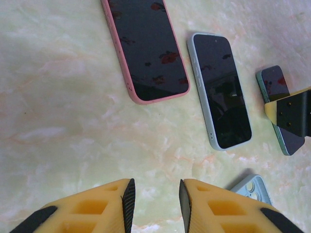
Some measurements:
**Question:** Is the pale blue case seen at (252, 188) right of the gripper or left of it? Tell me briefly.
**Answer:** The answer is right.

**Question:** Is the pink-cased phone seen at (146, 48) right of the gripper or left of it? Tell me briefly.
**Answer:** The answer is left.

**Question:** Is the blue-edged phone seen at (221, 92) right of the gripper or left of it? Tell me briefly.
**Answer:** The answer is right.

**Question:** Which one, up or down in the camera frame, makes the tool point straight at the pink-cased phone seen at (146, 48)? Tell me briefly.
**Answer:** Camera frame says up.

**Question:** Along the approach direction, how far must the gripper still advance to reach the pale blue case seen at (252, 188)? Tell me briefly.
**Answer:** 10.7 cm.

